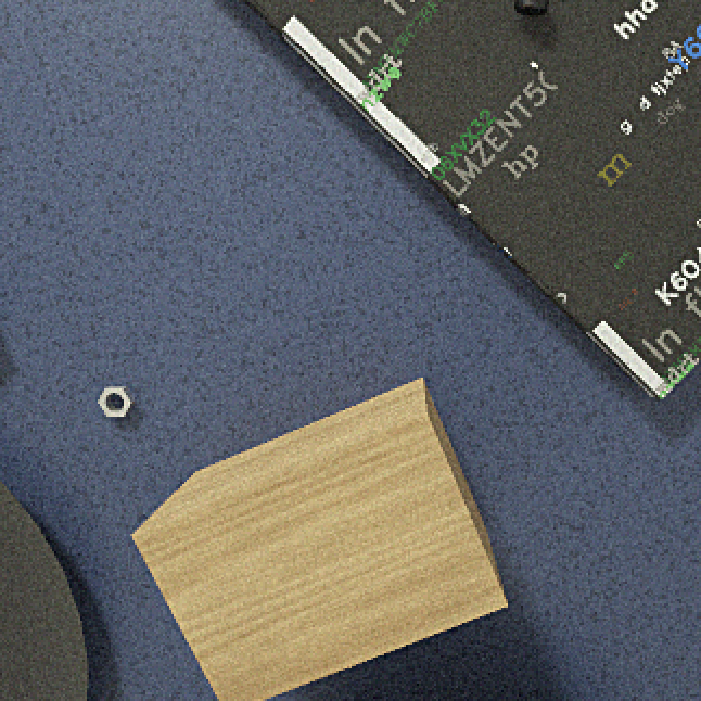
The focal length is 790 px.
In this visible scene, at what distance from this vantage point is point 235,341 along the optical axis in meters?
0.274

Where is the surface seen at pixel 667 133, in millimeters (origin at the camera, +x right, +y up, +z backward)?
(95, 64, -241)

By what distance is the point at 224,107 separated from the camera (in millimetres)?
266

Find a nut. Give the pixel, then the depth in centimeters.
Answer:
[109,406], 27.6 centimeters

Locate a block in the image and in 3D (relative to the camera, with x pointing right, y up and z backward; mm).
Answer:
[322,547], at (-8, -53, -211)

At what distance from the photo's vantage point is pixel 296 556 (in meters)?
0.211

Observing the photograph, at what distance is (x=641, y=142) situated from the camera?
0.241 m

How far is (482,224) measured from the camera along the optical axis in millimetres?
248

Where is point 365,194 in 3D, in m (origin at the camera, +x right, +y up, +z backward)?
(0.006, 0.050, -0.265)

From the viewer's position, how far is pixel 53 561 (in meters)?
0.271

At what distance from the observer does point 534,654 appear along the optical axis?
0.278 m

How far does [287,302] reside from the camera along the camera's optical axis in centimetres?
27.1

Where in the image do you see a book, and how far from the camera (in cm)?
(643, 66), 23.9 cm
